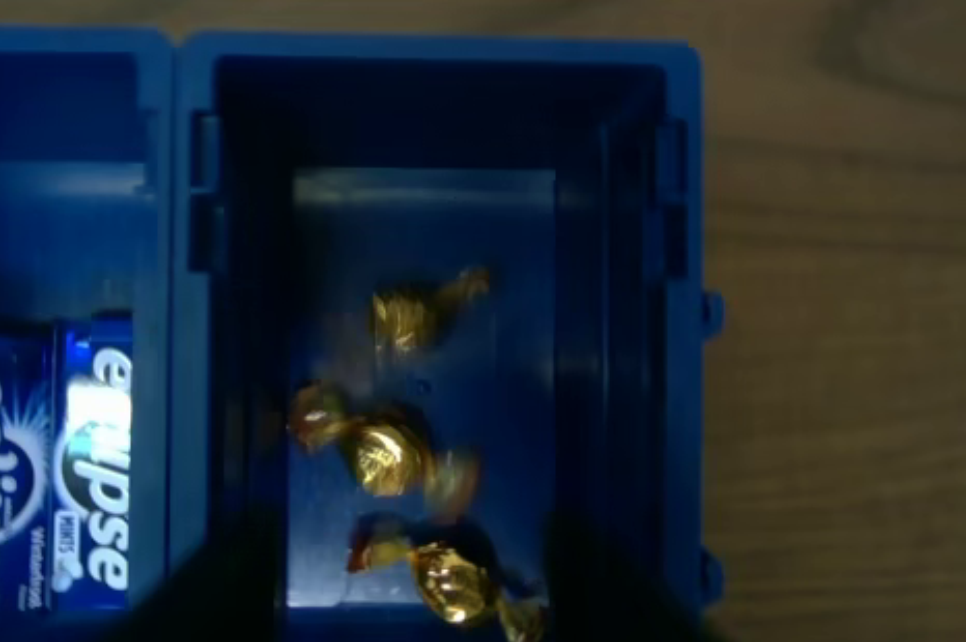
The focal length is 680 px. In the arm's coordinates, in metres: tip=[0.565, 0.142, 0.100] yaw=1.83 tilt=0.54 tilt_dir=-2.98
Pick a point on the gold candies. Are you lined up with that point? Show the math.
Gold candies: at (386, 456)
Going straight down, the gripper lands at: (403, 409)
Gap right in the image: about -0.006 m
Gap up in the image: about -0.013 m
Image right, in the arm's axes = (cos(yaw), sin(yaw)) = (cos(1.83), sin(1.83)) = (-0.256, 0.967)
Image up, in the arm's axes = (-sin(yaw), cos(yaw)) = (-0.967, -0.256)
Move = gap right * image right + gap up * image up = -0.006 * (-0.256, 0.967) + (-0.013) * (-0.967, -0.256) = (0.014, -0.002) m
New position = tip + move = (0.565, 0.142) + (0.014, -0.002) = (0.579, 0.140) m
Distance to move = sqrt(0.014^2 + (-0.002)^2) = 0.014 m
Lined up (within 0.02 m)? 0.014 < 0.02, so yes
